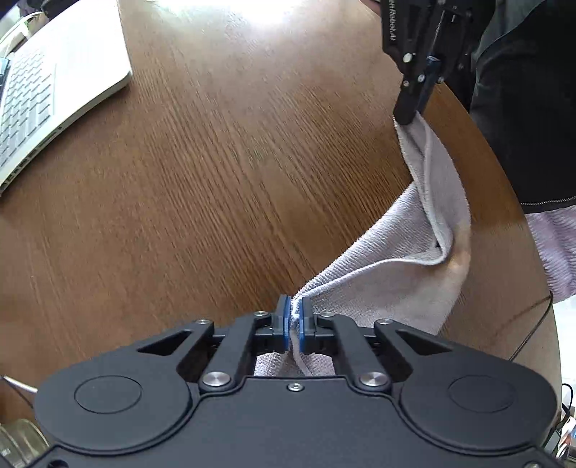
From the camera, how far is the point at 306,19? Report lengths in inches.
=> Approx. 10.4in
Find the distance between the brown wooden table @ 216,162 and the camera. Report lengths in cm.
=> Approx. 22.3cm
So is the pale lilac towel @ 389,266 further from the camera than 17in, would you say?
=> Nope
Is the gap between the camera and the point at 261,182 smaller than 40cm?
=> Yep
